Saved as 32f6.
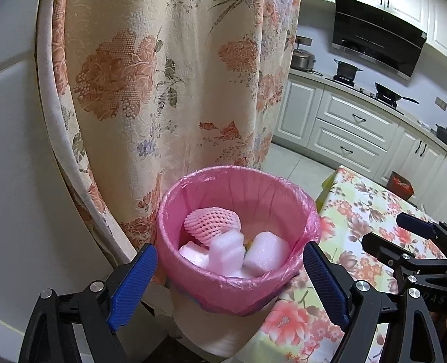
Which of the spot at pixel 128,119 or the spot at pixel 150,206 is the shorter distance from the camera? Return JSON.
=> {"estimate": "spot at pixel 128,119"}
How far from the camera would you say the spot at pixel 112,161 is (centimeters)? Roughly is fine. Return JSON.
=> {"estimate_cm": 19}
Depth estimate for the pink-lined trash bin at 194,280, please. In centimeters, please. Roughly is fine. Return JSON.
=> {"estimate_cm": 22}
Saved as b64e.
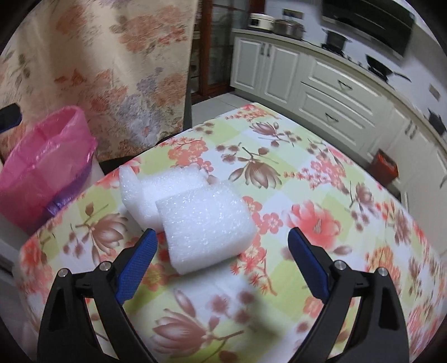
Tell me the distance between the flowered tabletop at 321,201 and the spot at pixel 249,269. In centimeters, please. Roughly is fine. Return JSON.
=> {"estimate_cm": 13}
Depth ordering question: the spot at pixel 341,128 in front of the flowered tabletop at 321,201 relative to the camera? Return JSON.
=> {"estimate": false}
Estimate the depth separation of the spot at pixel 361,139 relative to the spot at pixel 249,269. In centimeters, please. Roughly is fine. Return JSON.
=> {"estimate_cm": 90}
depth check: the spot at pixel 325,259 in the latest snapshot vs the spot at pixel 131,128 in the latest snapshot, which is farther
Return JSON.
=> {"estimate": "spot at pixel 131,128 in the latest snapshot"}
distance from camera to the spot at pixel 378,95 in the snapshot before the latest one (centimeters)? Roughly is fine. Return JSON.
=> {"estimate_cm": 132}
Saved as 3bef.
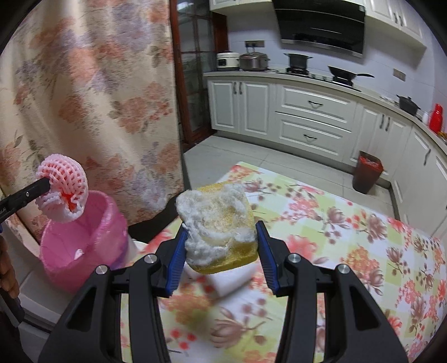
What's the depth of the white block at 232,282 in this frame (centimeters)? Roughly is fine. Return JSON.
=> {"estimate_cm": 20}
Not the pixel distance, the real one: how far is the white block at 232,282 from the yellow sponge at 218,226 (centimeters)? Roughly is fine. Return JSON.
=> {"estimate_cm": 14}
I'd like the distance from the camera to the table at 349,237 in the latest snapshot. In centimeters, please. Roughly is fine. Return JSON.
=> {"estimate_cm": 28}
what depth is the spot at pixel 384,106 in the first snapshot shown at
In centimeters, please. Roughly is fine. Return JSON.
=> {"estimate_cm": 115}
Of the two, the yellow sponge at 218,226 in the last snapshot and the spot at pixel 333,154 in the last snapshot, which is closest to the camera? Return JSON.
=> {"estimate": "yellow sponge at 218,226 in the last snapshot"}
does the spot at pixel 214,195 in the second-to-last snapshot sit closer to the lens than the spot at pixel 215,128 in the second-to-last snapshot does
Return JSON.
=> {"estimate": true}
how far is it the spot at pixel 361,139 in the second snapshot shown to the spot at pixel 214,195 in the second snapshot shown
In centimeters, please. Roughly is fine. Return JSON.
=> {"estimate_cm": 153}
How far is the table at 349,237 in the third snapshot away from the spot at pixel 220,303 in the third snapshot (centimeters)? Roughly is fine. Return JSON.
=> {"estimate_cm": 28}
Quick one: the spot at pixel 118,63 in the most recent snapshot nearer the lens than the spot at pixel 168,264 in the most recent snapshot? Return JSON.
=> {"estimate": false}
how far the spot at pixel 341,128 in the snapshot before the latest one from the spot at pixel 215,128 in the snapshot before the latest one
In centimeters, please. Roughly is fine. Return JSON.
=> {"estimate_cm": 138}
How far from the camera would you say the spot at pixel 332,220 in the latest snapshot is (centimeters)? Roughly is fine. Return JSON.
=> {"estimate_cm": 32}
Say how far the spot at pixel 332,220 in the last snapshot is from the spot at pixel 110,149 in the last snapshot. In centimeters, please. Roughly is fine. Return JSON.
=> {"estimate_cm": 56}
